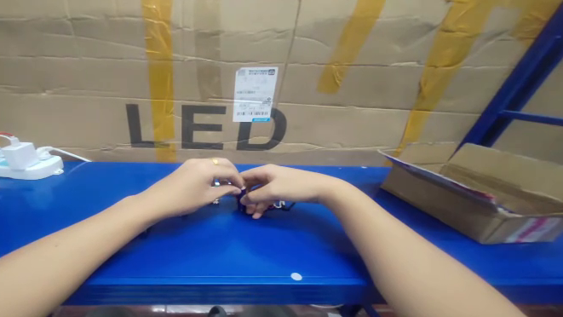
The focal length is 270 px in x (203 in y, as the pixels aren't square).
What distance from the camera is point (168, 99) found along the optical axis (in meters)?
0.504

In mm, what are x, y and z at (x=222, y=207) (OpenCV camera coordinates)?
(-88, 98, 396)

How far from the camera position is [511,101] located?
2.299ft

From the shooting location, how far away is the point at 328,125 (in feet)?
2.089

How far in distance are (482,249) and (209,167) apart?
39.9 cm

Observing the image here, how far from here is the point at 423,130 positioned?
71.2cm

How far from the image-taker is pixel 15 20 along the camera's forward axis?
0.364 meters

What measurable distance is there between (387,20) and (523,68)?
11.67 inches

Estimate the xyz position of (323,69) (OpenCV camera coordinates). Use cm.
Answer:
(6.5, -21.0, 56.0)

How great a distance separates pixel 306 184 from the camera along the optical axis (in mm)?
342

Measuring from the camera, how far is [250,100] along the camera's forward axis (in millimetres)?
553

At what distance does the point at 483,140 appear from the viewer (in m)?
0.732

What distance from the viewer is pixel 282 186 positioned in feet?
1.119

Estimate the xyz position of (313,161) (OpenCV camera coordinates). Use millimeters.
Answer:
(65, 11, 676)

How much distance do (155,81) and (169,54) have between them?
6.5 cm

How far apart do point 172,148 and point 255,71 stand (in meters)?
0.257

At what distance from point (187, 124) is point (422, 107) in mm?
483

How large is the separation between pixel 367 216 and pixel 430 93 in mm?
464
